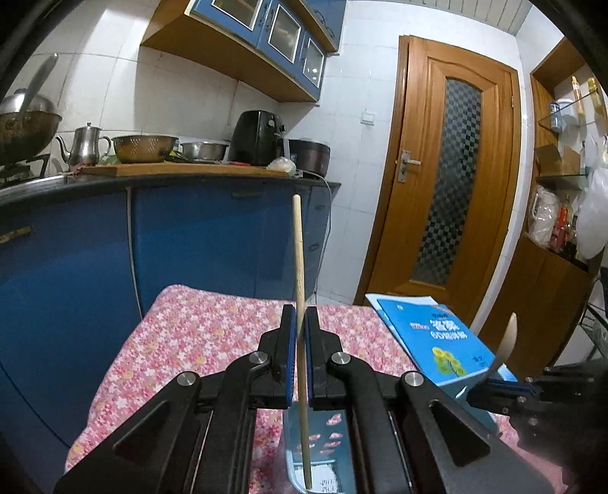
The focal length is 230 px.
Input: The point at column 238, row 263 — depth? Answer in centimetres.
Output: 73.4 centimetres
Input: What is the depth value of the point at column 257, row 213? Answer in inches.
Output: 29.7 inches
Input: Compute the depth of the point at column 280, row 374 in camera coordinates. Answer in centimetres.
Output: 7.1 centimetres
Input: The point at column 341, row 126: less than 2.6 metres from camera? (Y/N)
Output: Y
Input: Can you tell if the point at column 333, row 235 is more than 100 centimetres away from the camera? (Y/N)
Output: Y
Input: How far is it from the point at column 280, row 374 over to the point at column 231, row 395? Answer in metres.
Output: 0.020 metres
